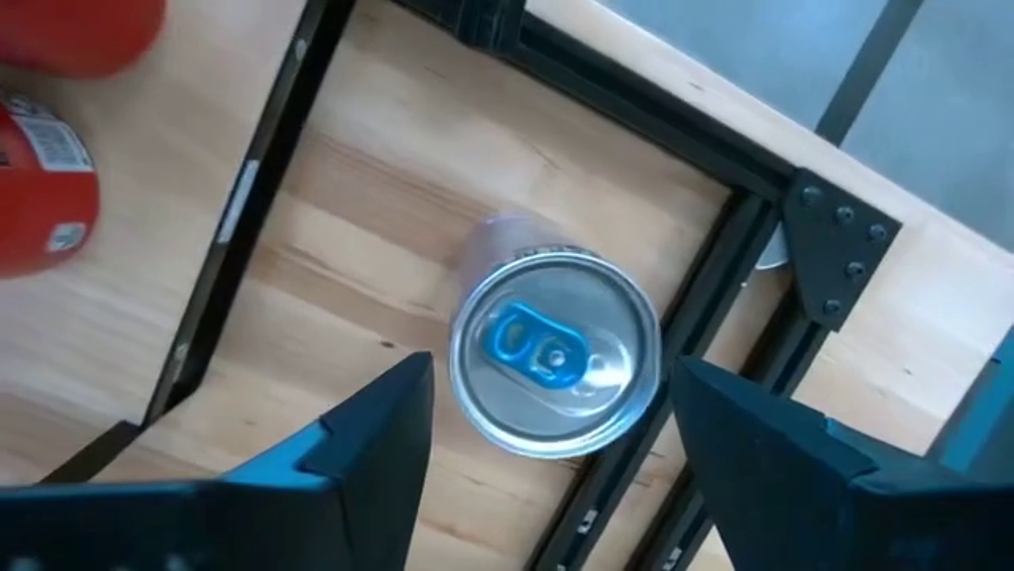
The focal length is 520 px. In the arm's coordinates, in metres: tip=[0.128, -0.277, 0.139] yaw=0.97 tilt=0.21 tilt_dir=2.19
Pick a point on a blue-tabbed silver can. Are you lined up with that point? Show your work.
Blue-tabbed silver can: at (555, 352)
Going straight down, the gripper lands at: (556, 354)
Offset right in the image: about 0.000 m
Offset up in the image: about 0.000 m
Image right, in the arm's axes = (cos(yaw), sin(yaw)) = (cos(0.97), sin(0.97)) = (0.565, 0.825)
Image up, in the arm's axes = (-sin(yaw), cos(yaw)) = (-0.825, 0.565)
Move = offset right * image right + offset up * image up = 0.000 * (0.565, 0.825) + 0.000 * (-0.825, 0.565) = (0.000, 0.000) m
Goal = tip + move = (0.128, -0.277) + (0.000, 0.000) = (0.128, -0.277) m
Distance to move = sqrt(0.000^2 + 0.000^2) = 0.000 m
Lined up (within 0.02 m)? 0.000 < 0.02, so yes
